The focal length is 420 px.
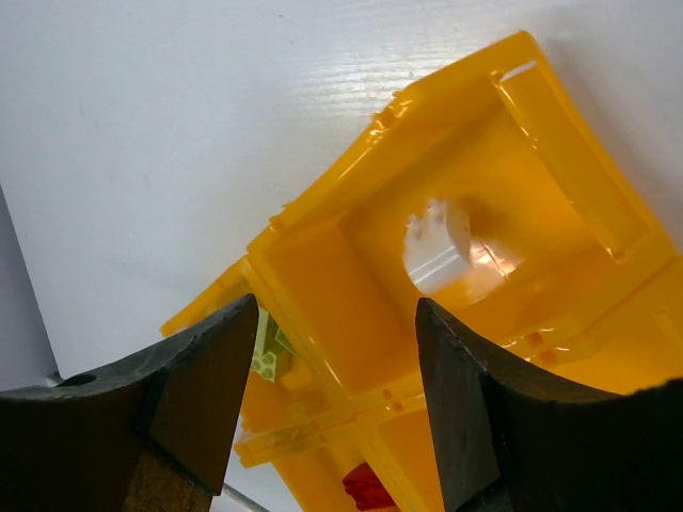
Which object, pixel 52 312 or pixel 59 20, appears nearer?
pixel 59 20

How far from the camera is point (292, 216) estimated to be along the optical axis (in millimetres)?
224

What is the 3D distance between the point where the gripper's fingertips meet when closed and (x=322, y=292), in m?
0.12

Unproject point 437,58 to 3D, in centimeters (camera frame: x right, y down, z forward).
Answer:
(4.9, -11.0, 23.3)

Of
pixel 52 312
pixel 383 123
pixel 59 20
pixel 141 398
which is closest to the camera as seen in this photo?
pixel 141 398

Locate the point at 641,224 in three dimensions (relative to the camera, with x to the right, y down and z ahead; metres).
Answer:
(0.124, -0.012, 0.176)

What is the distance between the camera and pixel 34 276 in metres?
0.66

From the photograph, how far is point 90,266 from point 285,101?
0.40 meters

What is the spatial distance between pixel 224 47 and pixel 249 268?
0.577ft

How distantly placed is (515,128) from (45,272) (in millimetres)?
686

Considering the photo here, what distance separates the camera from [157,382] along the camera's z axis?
76 mm

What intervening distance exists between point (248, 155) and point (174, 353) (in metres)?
0.26

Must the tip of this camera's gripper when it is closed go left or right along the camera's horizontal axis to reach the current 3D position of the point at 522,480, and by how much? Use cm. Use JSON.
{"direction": "right", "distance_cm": 3.1}

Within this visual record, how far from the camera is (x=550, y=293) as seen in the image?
0.671ft

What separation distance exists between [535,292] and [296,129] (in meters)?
0.19

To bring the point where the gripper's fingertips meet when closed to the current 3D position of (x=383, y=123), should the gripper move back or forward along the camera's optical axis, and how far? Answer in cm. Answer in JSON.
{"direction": "forward", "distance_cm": 3.1}

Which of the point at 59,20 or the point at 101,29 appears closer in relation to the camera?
the point at 101,29

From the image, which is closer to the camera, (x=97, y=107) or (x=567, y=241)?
(x=567, y=241)

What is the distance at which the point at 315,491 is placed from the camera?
378mm

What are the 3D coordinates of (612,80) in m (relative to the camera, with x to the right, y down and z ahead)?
(0.123, -0.082, 0.195)

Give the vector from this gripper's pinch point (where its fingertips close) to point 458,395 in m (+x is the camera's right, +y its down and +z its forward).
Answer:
(0.028, 0.011, -0.062)

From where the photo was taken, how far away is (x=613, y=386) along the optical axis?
235 mm

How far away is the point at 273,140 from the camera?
31.3 cm

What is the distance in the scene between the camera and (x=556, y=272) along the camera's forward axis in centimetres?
22.6

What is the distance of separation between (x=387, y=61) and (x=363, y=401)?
7.86 inches

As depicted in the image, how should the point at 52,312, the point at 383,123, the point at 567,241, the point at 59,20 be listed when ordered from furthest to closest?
the point at 52,312 → the point at 59,20 → the point at 567,241 → the point at 383,123

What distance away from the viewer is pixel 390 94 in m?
0.26
